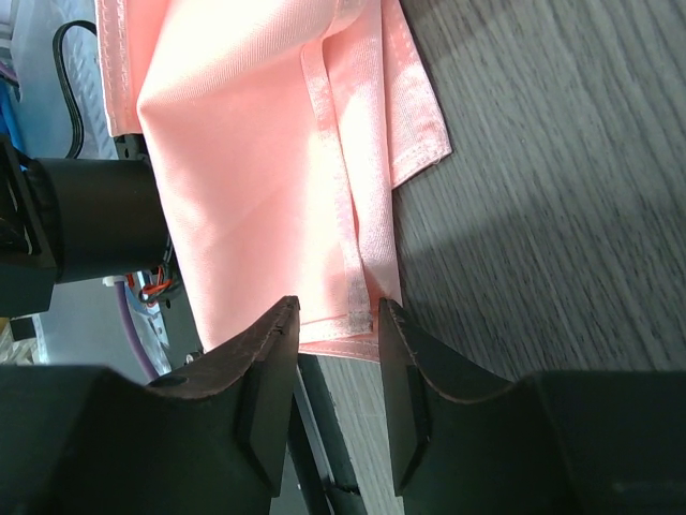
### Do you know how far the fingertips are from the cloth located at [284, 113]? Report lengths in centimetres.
It's 7.2 cm.

